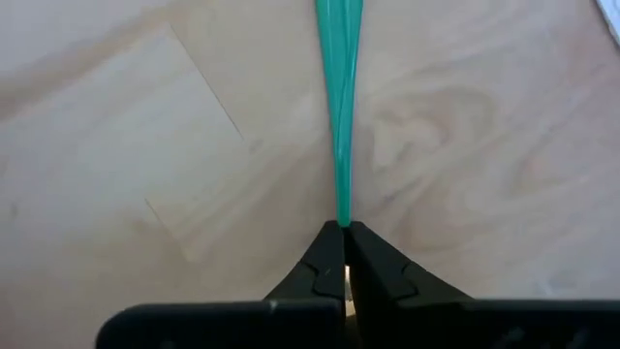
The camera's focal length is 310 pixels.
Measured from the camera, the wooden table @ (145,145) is eleven centimetres away.
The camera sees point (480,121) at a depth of ten centimetres.
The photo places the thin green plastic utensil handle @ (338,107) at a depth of ten centimetres.
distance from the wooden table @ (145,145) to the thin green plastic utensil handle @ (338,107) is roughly seven centimetres
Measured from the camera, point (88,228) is eleven centimetres away.
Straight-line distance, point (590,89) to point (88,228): eighteen centimetres.
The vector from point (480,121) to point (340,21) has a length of six centimetres.
